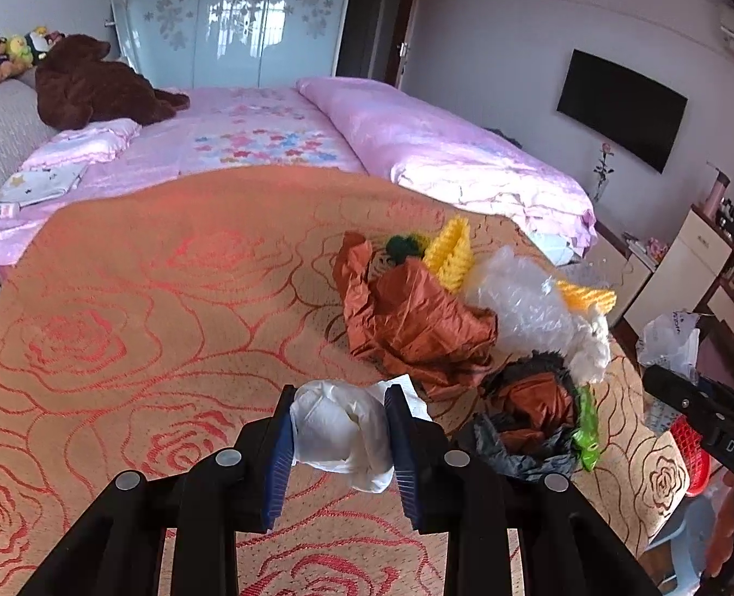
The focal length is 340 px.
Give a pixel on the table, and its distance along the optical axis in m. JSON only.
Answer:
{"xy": [122, 344], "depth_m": 0.166}

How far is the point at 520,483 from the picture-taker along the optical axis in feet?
0.225

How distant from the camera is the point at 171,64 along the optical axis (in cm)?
228.8

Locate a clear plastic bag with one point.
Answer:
(520, 300)

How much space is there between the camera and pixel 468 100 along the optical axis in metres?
2.713

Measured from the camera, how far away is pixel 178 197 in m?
0.312

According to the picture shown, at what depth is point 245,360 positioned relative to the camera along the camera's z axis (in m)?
0.185

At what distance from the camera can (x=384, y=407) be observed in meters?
0.110

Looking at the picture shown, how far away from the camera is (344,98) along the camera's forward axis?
1105 mm

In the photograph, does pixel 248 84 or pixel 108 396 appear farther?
pixel 248 84

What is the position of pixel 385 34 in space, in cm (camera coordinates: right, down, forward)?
(28.4, -299.1, 294.9)

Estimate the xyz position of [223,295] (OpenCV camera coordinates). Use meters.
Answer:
(-0.099, -0.002, 0.218)

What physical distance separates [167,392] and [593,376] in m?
0.254

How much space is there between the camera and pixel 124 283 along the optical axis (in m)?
0.202

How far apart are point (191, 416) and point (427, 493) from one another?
135mm

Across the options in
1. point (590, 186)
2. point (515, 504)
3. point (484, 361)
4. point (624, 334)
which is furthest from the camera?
point (590, 186)

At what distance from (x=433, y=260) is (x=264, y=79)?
11.713 feet

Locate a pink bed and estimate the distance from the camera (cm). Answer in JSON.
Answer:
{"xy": [285, 137], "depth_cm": 95.6}

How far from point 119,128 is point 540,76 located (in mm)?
2644

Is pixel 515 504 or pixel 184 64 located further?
pixel 184 64
